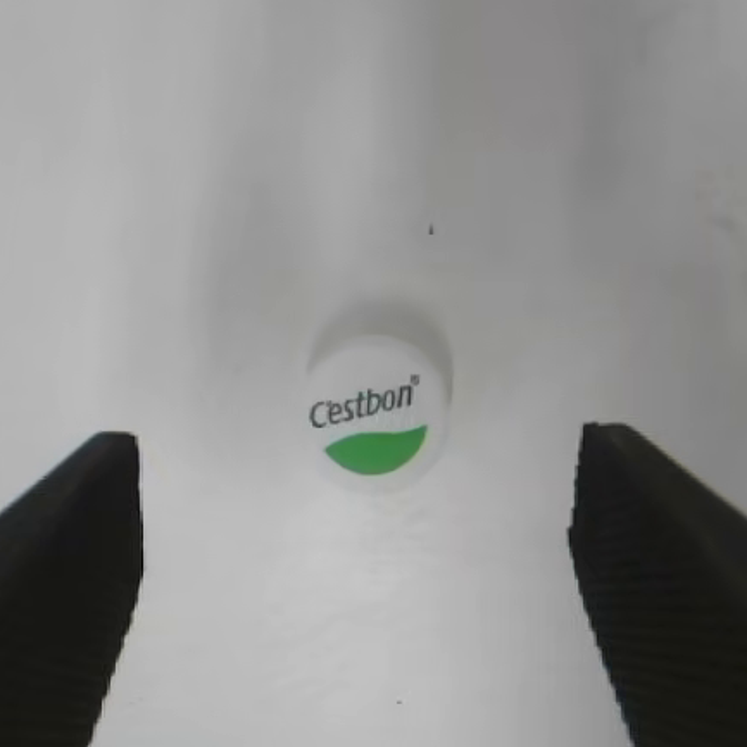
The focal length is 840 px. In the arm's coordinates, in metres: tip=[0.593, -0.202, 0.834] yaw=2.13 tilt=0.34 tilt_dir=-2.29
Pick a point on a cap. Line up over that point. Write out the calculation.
Cap: at (378, 409)
Where the gripper would land: (379, 417)
Offset right in the picture ≈ 0.001 m
Offset up in the picture ≈ 0.001 m
Picture right, in the arm's axes = (cos(yaw), sin(yaw)) = (cos(2.13), sin(2.13)) = (-0.531, 0.848)
Picture up, in the arm's axes = (-sin(yaw), cos(yaw)) = (-0.848, -0.531)
Move = offset right × picture right + offset up × picture up = 0.001 × (-0.531, 0.848) + 0.001 × (-0.848, -0.531) = (-0.001, 0.000) m
Target = tip + move = (0.593, -0.202) + (-0.001, 0.000) = (0.592, -0.202) m
Distance to move = √((-0.001)² + 0.000²) = 0.001 m
Lined up to begin with (within 0.02 m)? 0.001 < 0.02, so yes
